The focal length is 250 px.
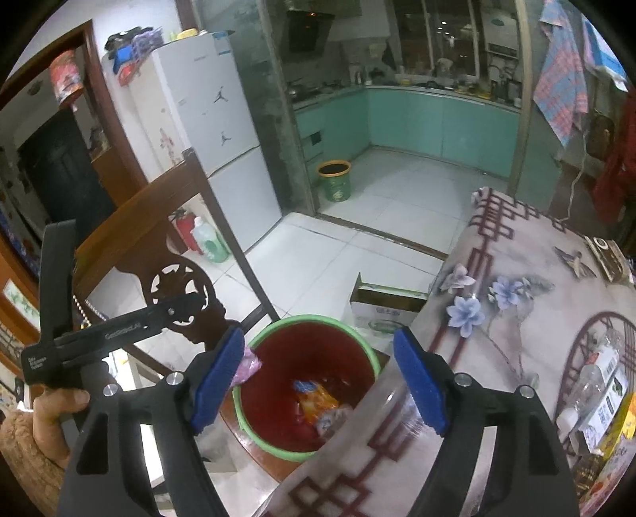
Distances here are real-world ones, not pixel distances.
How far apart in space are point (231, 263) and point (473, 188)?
6.731 ft

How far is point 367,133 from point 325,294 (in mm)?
2037

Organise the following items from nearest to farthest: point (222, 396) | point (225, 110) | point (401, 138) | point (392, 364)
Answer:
point (222, 396) < point (392, 364) < point (225, 110) < point (401, 138)

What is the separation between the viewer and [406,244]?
1.426 meters

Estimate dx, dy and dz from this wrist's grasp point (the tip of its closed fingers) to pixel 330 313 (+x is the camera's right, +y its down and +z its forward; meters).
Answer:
(0.057, 0.192, 1.072)

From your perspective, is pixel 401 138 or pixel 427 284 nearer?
pixel 427 284

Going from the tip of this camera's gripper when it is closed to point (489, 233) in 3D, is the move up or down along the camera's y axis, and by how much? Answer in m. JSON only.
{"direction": "up", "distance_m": 0.103}

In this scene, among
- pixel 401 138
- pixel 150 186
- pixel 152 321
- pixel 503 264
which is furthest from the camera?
pixel 401 138

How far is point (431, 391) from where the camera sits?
2.89 inches

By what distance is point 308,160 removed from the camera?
1.826 metres

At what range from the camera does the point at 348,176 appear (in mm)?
1751

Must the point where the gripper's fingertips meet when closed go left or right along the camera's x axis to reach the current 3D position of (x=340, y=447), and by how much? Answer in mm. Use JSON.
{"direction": "right", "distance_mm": 23}

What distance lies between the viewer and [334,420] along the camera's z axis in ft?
1.483

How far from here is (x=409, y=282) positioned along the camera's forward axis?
4.062 ft

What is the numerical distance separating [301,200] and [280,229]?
0.884 ft

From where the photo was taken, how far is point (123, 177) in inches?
49.83

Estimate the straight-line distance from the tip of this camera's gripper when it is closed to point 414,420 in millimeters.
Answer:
195

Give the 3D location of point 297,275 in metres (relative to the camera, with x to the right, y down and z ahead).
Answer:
(-0.123, 0.043, 1.418)

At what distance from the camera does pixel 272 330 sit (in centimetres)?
41.6

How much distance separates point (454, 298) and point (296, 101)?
1862 mm

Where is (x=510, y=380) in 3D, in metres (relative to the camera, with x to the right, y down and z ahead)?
(0.244, 0.143, 0.214)

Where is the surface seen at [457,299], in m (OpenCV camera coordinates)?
(0.202, 0.046, 0.312)

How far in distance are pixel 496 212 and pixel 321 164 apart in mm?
1772

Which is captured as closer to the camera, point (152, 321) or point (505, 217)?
point (152, 321)

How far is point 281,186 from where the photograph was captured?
175.4 centimetres

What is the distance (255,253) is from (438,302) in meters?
1.451

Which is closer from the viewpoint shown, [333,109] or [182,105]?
[182,105]
